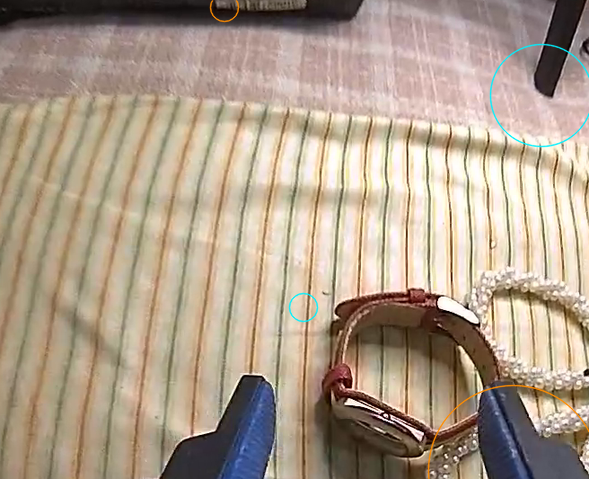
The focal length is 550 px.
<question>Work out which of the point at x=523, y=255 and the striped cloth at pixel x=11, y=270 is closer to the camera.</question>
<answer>striped cloth at pixel x=11, y=270</answer>
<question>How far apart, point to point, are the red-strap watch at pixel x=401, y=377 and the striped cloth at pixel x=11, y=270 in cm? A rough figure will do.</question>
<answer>15</answer>
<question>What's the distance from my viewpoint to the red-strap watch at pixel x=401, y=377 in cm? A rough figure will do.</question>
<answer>19</answer>
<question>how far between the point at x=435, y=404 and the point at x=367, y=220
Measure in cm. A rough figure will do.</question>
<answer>8</answer>
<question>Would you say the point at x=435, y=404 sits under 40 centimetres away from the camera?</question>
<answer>yes</answer>
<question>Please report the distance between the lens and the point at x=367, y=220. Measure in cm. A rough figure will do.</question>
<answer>22</answer>
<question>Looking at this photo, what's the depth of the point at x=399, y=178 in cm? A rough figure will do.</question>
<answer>23</answer>
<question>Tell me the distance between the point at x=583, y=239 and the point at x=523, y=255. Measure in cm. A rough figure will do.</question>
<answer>4</answer>
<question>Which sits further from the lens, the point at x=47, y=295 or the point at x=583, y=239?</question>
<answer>point at x=583, y=239</answer>
